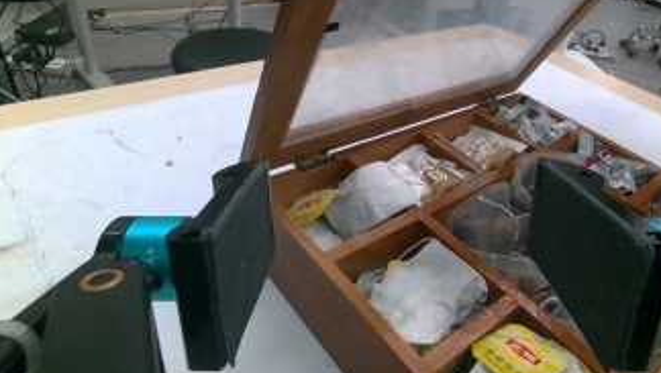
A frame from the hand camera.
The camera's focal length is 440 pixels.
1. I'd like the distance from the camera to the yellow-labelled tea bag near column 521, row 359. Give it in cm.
16.6 centimeters, roughly.
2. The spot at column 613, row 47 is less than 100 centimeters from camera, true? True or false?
False
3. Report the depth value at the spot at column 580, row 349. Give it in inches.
Roughly 6.8 inches from the viewpoint.
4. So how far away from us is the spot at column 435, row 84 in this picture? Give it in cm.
Roughly 27.9 centimeters.
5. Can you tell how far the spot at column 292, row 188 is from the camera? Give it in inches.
About 9.8 inches from the camera.
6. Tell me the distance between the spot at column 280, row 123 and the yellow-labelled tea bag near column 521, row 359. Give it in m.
Roughly 0.146 meters in a straight line.
